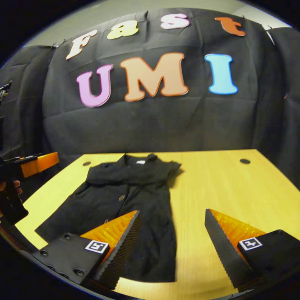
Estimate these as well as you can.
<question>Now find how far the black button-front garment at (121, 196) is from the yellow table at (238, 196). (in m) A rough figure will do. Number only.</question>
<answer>0.36</answer>
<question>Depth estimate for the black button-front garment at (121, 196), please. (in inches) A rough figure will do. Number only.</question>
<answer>15</answer>
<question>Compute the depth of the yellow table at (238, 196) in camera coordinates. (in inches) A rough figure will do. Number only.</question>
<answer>13</answer>
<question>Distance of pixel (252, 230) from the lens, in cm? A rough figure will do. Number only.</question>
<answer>7</answer>
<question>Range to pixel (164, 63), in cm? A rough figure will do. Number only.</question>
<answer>63</answer>
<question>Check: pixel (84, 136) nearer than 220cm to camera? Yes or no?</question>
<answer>Yes.</answer>
